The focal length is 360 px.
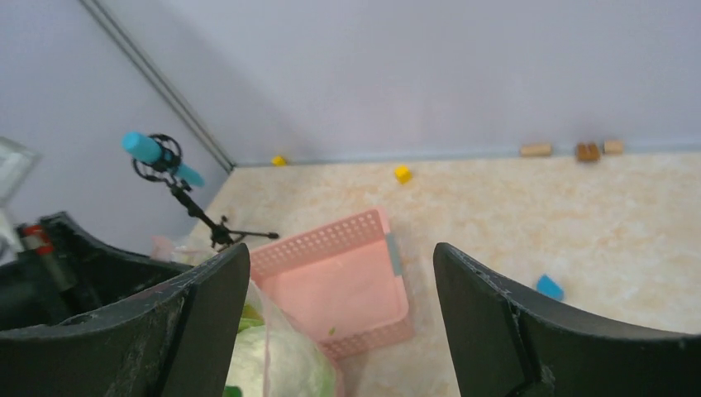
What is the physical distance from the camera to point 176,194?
0.671 m

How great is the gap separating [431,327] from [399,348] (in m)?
0.056

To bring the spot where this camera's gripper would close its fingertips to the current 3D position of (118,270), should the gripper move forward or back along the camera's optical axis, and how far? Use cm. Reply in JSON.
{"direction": "forward", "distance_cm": 13.2}

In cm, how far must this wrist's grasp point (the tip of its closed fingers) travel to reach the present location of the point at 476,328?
6.4

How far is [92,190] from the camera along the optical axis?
0.765m

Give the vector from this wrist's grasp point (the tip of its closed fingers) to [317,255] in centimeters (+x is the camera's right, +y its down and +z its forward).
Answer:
(-6.0, 8.3, 52.9)

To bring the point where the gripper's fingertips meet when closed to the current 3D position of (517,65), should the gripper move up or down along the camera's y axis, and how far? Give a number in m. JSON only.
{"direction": "up", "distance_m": 0.240}

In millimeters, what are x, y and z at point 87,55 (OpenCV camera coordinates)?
(-560, -310, 750)

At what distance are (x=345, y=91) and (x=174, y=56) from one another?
16.48 inches

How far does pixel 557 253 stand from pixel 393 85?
0.406 meters

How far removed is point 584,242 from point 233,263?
1.804ft

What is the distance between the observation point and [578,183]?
1.925ft

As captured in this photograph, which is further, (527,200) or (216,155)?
(216,155)

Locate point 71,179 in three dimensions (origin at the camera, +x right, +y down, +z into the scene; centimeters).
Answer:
(-57.6, -4.5, 72.8)

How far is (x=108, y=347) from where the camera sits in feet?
0.201

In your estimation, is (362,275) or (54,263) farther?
(362,275)

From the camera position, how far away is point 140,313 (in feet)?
0.248

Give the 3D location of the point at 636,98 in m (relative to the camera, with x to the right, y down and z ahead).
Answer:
(0.445, -0.161, 0.551)

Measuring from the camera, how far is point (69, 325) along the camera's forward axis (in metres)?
0.069

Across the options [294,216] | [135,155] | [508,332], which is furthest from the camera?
[294,216]

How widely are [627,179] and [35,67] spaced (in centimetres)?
106.7

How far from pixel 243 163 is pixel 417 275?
67.0cm

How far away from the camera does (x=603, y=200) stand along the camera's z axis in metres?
0.550

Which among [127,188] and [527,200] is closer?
[527,200]

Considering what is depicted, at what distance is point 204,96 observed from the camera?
889 millimetres

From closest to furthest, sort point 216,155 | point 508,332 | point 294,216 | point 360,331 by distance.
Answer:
1. point 508,332
2. point 360,331
3. point 294,216
4. point 216,155

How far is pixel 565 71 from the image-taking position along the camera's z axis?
0.556 metres
